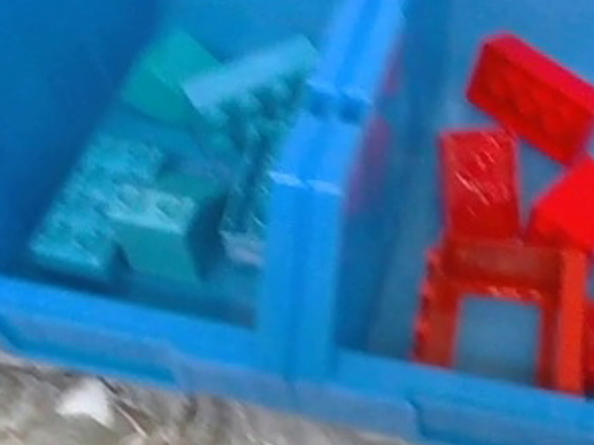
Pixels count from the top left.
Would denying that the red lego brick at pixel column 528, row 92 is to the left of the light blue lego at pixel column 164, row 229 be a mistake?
no
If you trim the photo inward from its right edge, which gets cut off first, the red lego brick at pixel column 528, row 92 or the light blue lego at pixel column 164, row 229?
the red lego brick
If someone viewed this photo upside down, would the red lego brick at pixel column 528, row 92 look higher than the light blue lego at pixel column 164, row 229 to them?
no
